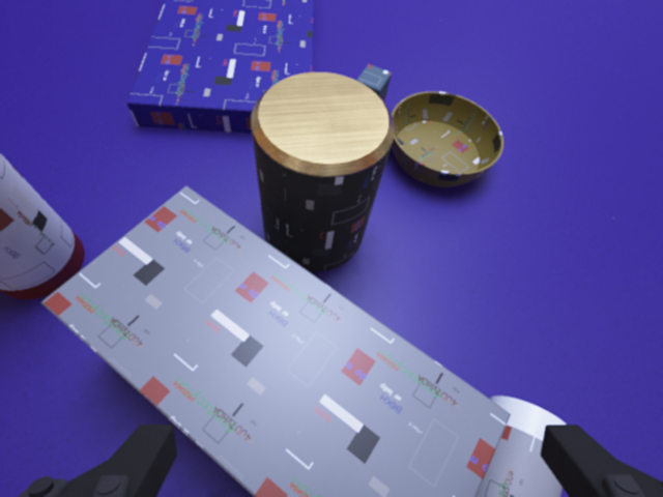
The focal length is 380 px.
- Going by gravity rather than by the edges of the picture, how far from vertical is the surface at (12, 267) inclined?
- about 0°
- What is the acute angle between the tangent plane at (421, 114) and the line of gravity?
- about 26°
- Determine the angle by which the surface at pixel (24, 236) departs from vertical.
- about 0°
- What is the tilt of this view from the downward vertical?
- about 30°
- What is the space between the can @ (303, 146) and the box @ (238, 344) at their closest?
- about 2.5 centimeters
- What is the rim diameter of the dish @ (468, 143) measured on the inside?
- about 9.2 centimeters
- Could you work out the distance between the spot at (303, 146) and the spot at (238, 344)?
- about 9.5 centimeters
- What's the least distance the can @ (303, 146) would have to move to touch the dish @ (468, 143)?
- about 5.3 centimeters
